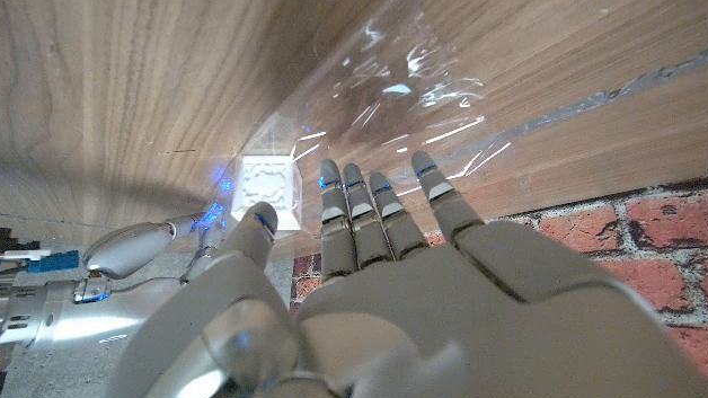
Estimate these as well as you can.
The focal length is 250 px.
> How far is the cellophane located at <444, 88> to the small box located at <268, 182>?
15.6 centimetres
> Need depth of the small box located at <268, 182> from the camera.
22.4 centimetres
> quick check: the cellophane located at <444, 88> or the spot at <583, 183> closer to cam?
The cellophane located at <444, 88>
